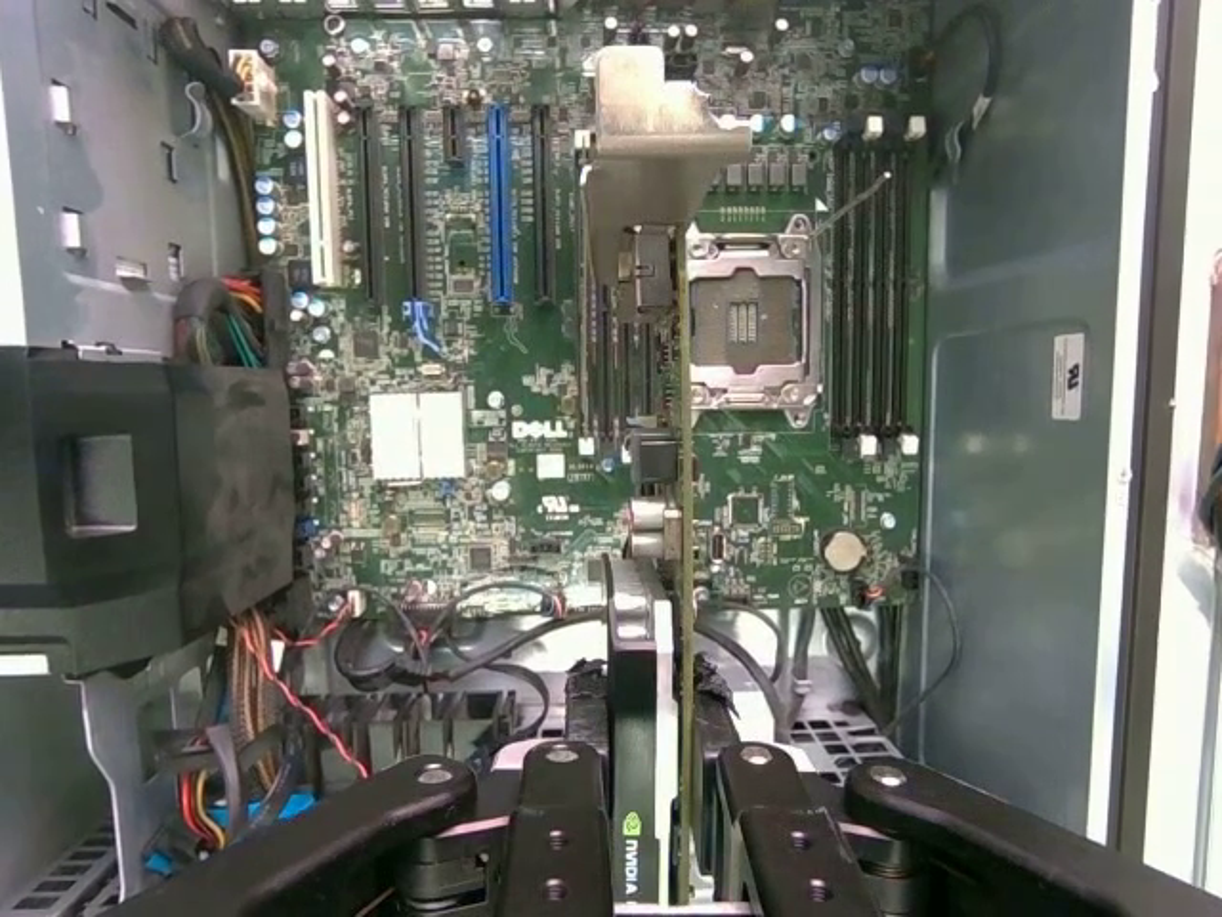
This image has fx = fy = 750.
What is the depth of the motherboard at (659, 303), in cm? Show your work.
True size ≈ 30.3 cm
Edge pixels: (293, 303), (923, 303)
Size in the image = 923 − 293 = 630 px
Depth = focal length × true size / size in the image = 750 × 30.3 / 630 = 36.1 cm
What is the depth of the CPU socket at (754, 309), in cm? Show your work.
True size ≈ 8.4 cm
Edge pixels: (751, 234), (759, 409)
Size in the image = √((759 − 751)² + (409 − 234)²) = 175 px
Depth = focal length × true size / size in the image = 750 × 8.4 / 175 = 36.0 cm
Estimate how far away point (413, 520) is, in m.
0.371
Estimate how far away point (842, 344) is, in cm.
36.7
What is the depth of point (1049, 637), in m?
0.273
